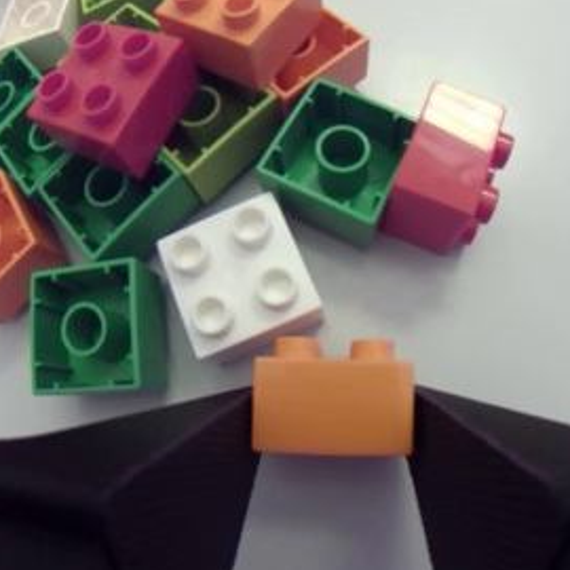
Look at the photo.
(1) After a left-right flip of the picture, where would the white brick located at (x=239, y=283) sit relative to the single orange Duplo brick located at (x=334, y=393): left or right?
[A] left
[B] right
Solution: [B] right
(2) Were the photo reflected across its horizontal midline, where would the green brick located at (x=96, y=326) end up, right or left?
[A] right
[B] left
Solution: [B] left
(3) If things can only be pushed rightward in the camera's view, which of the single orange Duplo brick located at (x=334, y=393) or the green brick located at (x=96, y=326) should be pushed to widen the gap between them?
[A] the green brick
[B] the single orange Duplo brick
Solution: [B] the single orange Duplo brick
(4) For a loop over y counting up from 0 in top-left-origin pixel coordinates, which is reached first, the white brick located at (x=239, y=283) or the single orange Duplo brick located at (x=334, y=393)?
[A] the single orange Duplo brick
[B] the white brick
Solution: [B] the white brick
